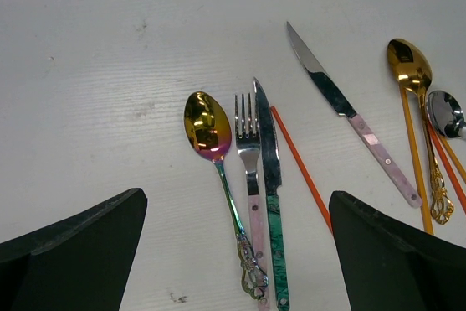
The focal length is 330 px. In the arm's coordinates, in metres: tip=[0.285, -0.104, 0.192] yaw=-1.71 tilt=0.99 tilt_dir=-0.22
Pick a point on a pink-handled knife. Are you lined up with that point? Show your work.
Pink-handled knife: pixel (314, 69)
Where the gripper would land if lowered straight down: (224, 194)
Offset right in the image ≈ 0.092 m
Offset up in the image ≈ 0.128 m
Image right, in the arm's axes = (cos(yaw), sin(yaw)) = (cos(-1.71), sin(-1.71)) = (-0.139, -0.990)
Image up, in the arm's axes = (-sin(yaw), cos(yaw)) = (0.990, -0.139)
Move = offset right × image right + offset up × image up = 0.092 × (-0.139, -0.990) + 0.128 × (0.990, -0.139) = (0.114, -0.109) m
New position = tip + move = (0.285, -0.104) + (0.114, -0.109) = (0.399, -0.213) m
Distance to move = √(0.114² + (-0.109)²) = 0.158 m
Lined up (within 0.02 m)? 0.158 ≥ 0.02, so no
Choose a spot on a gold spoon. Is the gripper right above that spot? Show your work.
Gold spoon: pixel (412, 69)
Where the gripper would land if lowered straight down: (224, 194)
Offset right in the image ≈ 0.190 m
Offset up in the image ≈ 0.127 m
Image right, in the arm's axes = (cos(yaw), sin(yaw)) = (cos(-1.71), sin(-1.71)) = (-0.139, -0.990)
Image up, in the arm's axes = (-sin(yaw), cos(yaw)) = (0.990, -0.139)
Move = offset right × image right + offset up × image up = 0.190 × (-0.139, -0.990) + 0.127 × (0.990, -0.139) = (0.099, -0.206) m
New position = tip + move = (0.285, -0.104) + (0.099, -0.206) = (0.384, -0.310) m
Distance to move = √(0.099² + (-0.206)²) = 0.229 m
Lined up (within 0.02 m)? 0.229 ≥ 0.02, so no
